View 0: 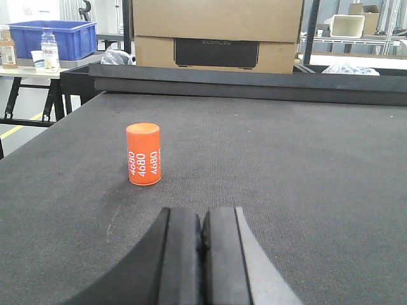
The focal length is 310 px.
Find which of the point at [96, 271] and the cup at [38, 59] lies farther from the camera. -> cup at [38, 59]
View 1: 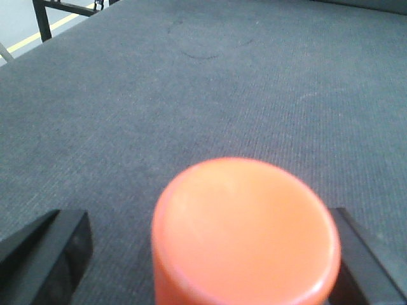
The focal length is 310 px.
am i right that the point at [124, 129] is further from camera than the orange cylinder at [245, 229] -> yes
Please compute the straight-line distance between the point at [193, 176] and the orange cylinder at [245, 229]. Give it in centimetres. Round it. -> 2
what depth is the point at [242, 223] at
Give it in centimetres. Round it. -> 7
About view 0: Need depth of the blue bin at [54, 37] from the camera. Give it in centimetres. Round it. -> 136
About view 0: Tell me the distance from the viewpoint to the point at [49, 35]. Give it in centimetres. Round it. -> 135
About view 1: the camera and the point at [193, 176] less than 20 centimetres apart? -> yes
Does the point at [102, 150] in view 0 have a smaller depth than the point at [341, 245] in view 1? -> no
